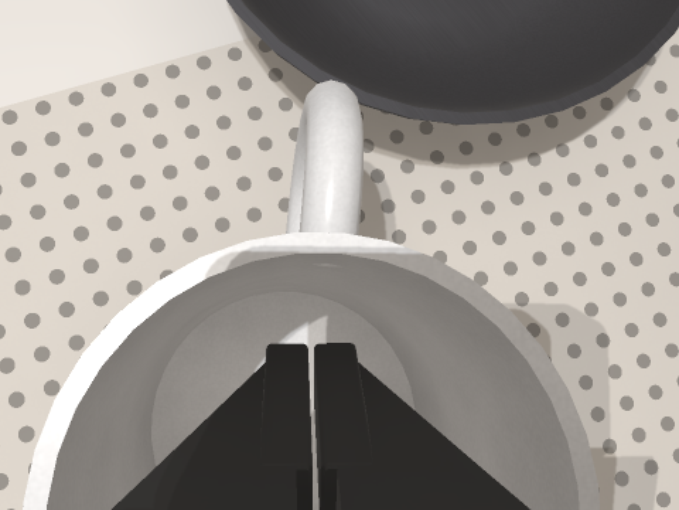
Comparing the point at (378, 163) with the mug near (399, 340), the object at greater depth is the point at (378, 163).
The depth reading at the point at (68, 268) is 0.166 m.
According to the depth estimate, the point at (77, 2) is 0.176 m from the camera.
